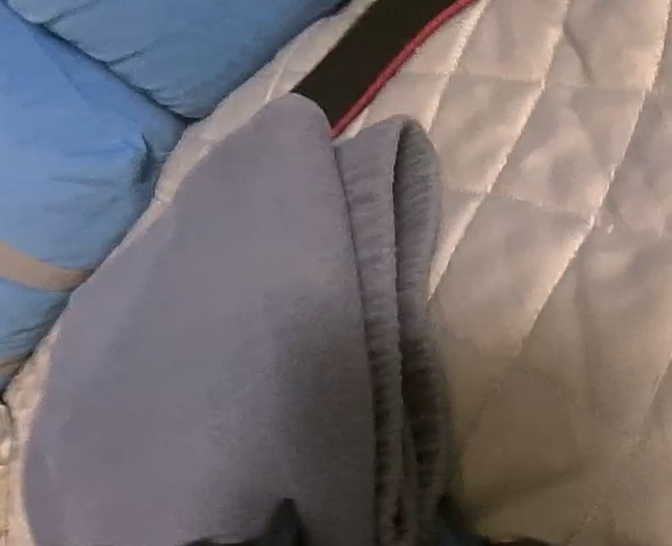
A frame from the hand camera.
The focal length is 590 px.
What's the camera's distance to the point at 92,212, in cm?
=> approximately 43.2 cm
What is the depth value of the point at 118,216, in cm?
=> approximately 43.8 cm
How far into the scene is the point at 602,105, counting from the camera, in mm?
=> approximately 166 mm
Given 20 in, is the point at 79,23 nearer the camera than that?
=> yes
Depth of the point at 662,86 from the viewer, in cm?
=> approximately 14.9 cm
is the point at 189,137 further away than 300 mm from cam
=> yes
